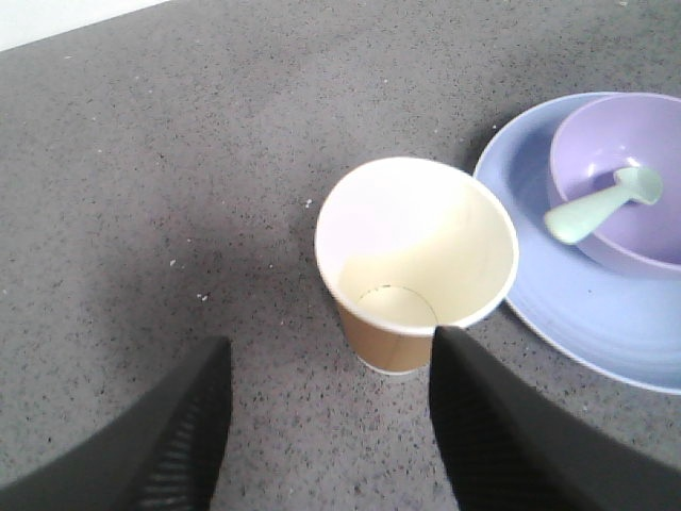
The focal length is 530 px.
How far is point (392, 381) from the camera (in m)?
0.33
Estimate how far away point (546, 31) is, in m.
0.47
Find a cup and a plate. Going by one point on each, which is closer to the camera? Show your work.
Cup: pixel (417, 242), depth ≈ 28.9 cm
Plate: pixel (613, 322), depth ≈ 32.4 cm
Comparison: 28.9 < 32.4
Closer: cup
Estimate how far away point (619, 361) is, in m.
0.31
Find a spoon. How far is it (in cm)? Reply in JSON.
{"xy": [576, 218], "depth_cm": 28.9}
